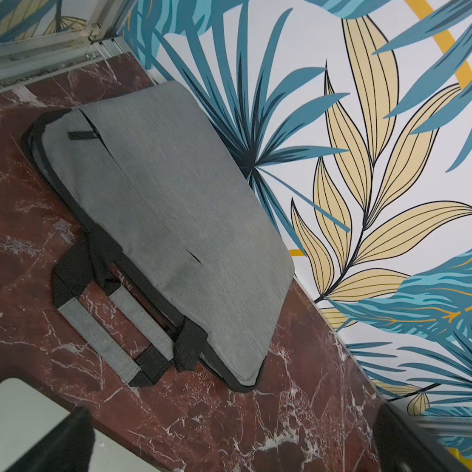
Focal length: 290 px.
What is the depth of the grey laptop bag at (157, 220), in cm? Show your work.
Physical size ≈ 34.1 cm
Endpoints: (125, 95), (194, 366)
Apparent size = √((194 − 125)² + (366 − 95)²) = 280 px
Depth = focal length × physical size / apparent size = 290 × 34.1 / 280 = 35.3 cm
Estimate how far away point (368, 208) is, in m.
0.530
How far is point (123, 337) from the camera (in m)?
0.324
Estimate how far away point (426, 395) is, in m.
0.799
